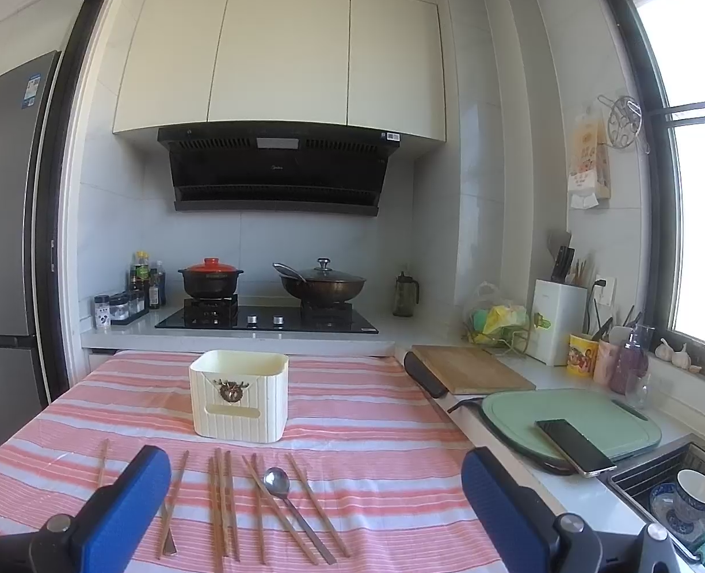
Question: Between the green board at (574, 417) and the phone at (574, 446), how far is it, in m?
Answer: ~0.146 m.

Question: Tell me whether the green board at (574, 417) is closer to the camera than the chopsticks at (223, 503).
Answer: No.

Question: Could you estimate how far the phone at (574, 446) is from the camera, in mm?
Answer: ~424 mm.

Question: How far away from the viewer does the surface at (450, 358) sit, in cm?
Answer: ~87.9 cm.

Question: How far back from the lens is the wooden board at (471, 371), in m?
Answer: ~0.776 m.

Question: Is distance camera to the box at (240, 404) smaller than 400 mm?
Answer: No.

